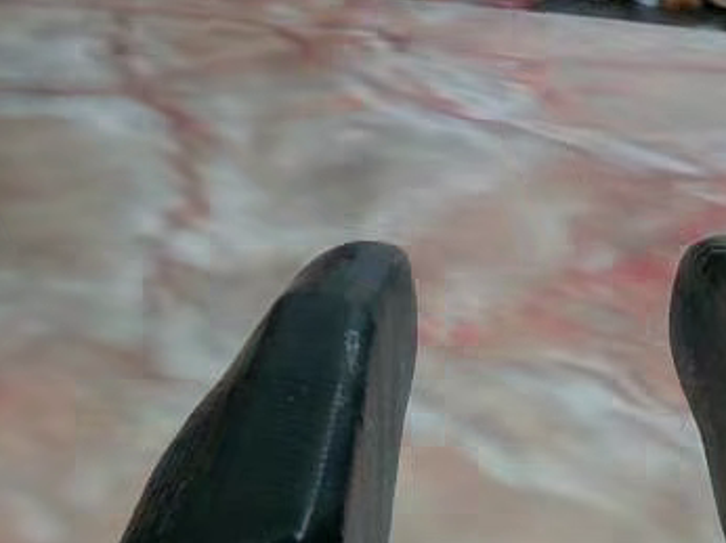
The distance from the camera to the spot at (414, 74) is 665 mm.
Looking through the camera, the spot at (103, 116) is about 569 mm away.
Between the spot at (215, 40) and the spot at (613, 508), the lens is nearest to the spot at (613, 508).
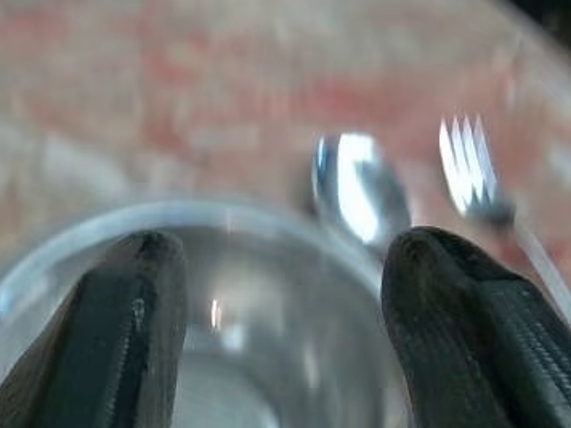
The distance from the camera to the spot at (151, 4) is 394 mm.
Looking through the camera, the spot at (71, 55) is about 338 mm away.
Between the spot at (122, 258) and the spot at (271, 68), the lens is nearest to the spot at (122, 258).
